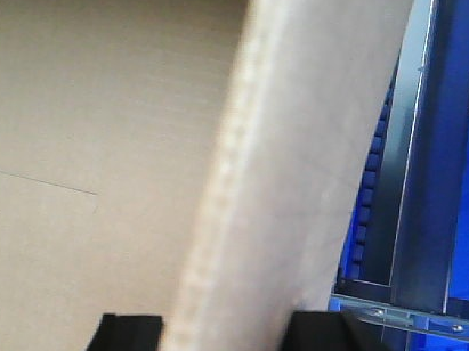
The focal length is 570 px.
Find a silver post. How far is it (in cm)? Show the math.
Position in the image: (437, 147)
Edge pixels: (414, 121), (468, 128)
Span in pixels = √((468 - 414)² + (128 - 121)²) = 54 px
Actual span ≈ 4.3 cm
Distance from the camera = focal length × actual span / span in pixels = 570 × 4.3 / 54 = 45.4 cm
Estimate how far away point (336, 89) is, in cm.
9.9
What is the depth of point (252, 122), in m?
0.072
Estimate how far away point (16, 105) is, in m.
0.358
